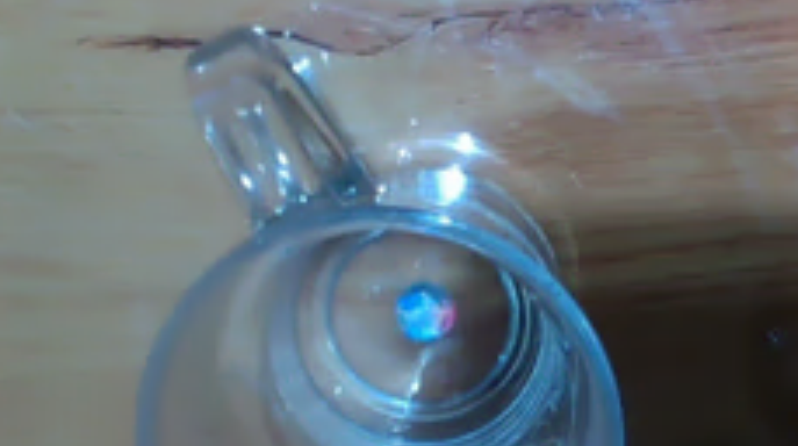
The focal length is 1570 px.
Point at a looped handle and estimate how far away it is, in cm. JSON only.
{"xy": [277, 134], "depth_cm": 40.8}
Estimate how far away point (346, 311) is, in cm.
40.8
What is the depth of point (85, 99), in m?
0.408
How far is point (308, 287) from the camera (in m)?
0.403
